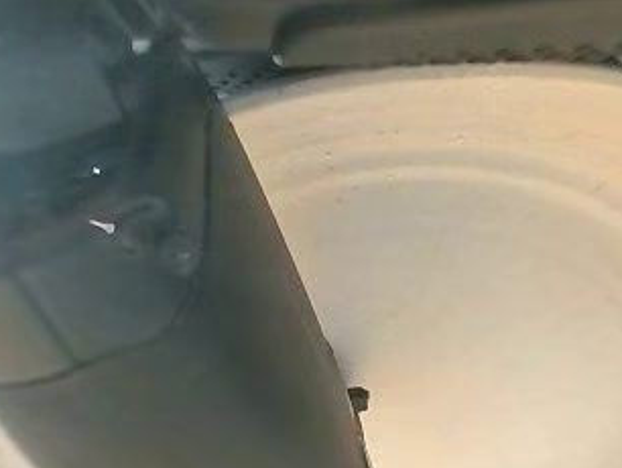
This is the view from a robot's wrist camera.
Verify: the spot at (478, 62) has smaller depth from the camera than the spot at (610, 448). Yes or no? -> yes
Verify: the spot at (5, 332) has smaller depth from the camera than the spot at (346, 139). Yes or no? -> yes
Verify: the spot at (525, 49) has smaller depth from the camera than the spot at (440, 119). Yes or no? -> yes
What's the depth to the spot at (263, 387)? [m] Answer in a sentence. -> The depth of the spot at (263, 387) is 0.05 metres.
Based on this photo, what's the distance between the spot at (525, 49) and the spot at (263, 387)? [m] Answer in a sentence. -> The vector from the spot at (525, 49) to the spot at (263, 387) has a length of 0.04 metres.
